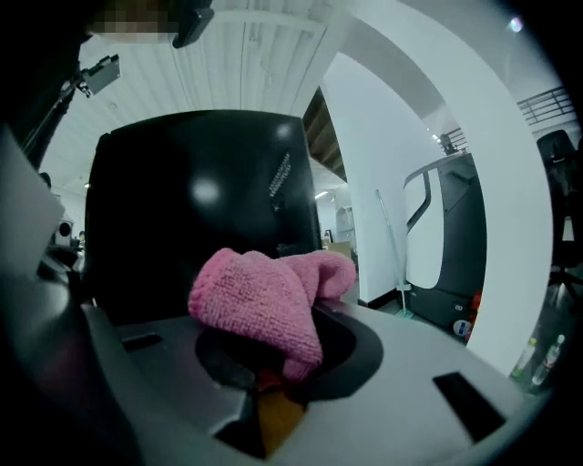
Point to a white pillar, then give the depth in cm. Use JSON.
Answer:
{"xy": [383, 183], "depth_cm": 109.1}

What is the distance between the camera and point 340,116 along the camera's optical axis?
3.439 ft

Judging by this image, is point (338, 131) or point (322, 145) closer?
point (338, 131)

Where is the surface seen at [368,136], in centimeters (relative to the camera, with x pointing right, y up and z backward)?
(80.5, 94.3, -111.8)

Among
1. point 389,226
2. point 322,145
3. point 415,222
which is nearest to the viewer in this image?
point 415,222

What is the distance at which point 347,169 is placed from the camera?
108.6 cm

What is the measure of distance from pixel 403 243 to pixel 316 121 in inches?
83.11

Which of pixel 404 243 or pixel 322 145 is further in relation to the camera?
pixel 322 145

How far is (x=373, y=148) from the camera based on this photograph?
3.647 ft

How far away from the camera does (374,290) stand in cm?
102.5

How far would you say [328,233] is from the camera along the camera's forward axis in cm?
409.3

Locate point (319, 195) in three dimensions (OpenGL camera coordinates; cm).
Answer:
(94.9, 106.1, -414.2)

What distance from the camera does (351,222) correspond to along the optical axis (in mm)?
2261

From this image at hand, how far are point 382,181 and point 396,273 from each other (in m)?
0.886

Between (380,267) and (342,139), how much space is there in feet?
3.860

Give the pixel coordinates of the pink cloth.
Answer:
(265, 296)

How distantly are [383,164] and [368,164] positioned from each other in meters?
0.224

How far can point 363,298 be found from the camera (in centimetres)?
103.3

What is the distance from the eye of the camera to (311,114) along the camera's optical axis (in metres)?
1.805
